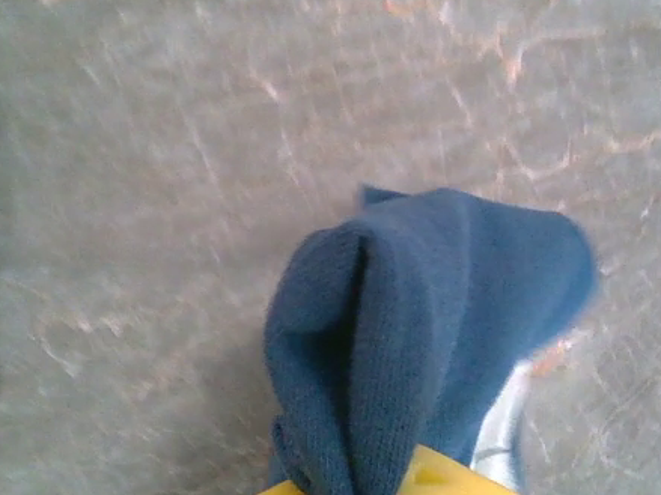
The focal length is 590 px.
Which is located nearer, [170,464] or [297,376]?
[297,376]

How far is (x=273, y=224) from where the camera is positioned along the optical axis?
29.0 centimetres

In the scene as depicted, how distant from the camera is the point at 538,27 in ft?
1.113

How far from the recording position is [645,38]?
1.150 ft

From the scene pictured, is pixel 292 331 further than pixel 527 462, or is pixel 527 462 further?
pixel 527 462

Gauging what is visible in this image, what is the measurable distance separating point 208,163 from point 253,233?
1.62 inches

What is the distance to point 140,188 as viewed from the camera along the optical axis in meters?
0.284

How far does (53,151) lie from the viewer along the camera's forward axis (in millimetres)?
281

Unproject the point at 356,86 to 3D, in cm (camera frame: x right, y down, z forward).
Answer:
(1.4, -8.4, 31.3)

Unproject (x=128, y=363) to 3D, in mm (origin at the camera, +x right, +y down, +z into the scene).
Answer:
(-90, 52, 267)

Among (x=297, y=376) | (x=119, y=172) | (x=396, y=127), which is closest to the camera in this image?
(x=297, y=376)

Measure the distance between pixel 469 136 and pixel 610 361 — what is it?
142 mm

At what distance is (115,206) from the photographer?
281mm

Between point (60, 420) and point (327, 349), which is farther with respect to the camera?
point (60, 420)

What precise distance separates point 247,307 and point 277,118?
0.318 feet

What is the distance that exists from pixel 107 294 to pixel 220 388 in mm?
67

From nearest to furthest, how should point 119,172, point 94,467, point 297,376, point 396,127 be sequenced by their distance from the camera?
point 297,376
point 94,467
point 119,172
point 396,127

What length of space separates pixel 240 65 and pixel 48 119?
0.094 m

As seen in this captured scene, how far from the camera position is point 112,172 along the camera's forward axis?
0.930 feet

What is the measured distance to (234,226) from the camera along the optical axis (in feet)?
0.943

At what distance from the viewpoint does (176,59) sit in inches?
11.82

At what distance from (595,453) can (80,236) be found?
10.76 inches

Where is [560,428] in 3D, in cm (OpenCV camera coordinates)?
(11.7, 9.2, 29.2)
